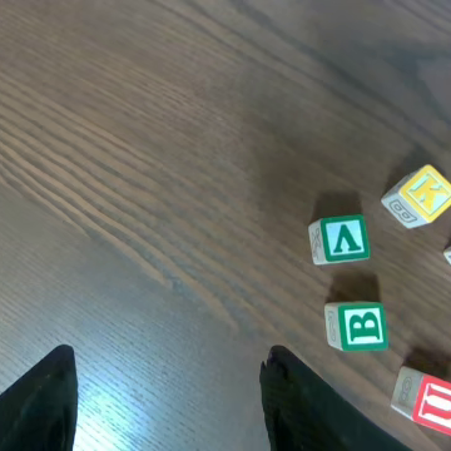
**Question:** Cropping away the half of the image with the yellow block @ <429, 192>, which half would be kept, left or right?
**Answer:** left

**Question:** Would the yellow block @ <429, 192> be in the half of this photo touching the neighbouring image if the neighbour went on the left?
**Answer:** no

